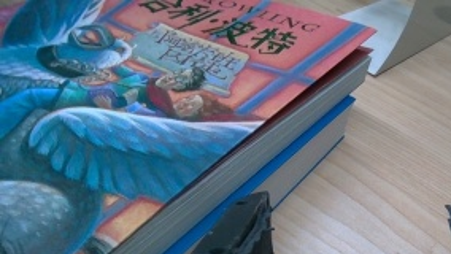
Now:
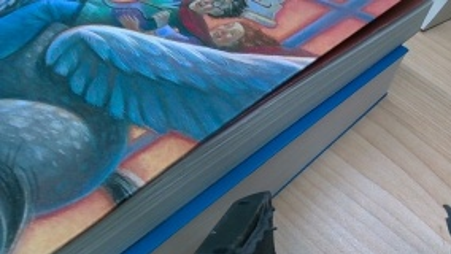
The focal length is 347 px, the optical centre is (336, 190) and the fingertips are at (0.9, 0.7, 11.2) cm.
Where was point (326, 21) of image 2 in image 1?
[273, 87]
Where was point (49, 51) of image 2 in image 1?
[32, 135]
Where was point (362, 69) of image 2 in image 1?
[313, 121]
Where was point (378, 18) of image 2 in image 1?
[319, 80]
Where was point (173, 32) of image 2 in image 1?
[142, 107]
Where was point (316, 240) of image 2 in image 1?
out of view
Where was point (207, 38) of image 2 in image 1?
[171, 111]
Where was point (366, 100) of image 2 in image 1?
[321, 146]
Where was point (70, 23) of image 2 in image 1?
[50, 107]
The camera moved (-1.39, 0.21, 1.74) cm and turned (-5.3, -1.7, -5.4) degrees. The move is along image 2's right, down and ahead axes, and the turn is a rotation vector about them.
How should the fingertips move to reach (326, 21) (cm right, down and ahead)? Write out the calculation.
Match in image 1: (273, 87)
Lens distortion: small
Corrected for the turn = (273, 87) rotated by (5.3, 1.7, 5.4) degrees = (293, 46)
Shift in x = 293 - 326 = -33 px
Pixels from centre = 293 - 336 = -43 px
Depth = (focal length × move right - pixels from centre × move ahead) / shift = (347 × (-1.39) - (-43) × 1.74) / (-33) = (-482.33 - (-74.82)) / (-33) = -407.51 / (-33) = 12.3 cm
Right of the camera = (x - centre x) × depth / focal length = (326 - 336) × 12.3 / 347 = -0.4 cm
Down from the camera = (y - centre y) × depth / focal length = (21 - 190) × 12.3 / 347 = -6.0 cm
From the fingertips = (right, down, depth) - fingertips = (-0.4, -6.0, 12.3) - (0.9, 0.7, 11.2) = (-1.3, -6.7, 1.1) cm
Between the fingers? no
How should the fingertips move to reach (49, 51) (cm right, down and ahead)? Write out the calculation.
Match in image 1: (32, 135)
Lens distortion: small
Corrected for the turn = (32, 135) rotated by (5.3, 1.7, 5.4) degrees = (51, 75)
Shift in y = 75 - 51 = 24 px
Pixels from centre = 75 - 190 = -115 px
Depth = (focal length × move down - pixels from centre × move ahead) / shift = (347 × 0.21 - (-115) × 1.74) / 24 = (72.87 - (-200.1)) / 24 = 272.97 / 24 = 11.4 cm
Right of the camera = (x - centre x) × depth / focal length = (49 - 336) × 11.4 / 347 = -9.4 cm
Down from the camera = (y - centre y) × depth / focal length = (51 - 190) × 11.4 / 347 = -4.6 cm
From the fingertips = (right, down, depth) - fingertips = (-9.4, -4.6, 11.4) - (0.9, 0.7, 11.2) = (-10.3, -5.3, 0.2) cm
Between the fingers? no
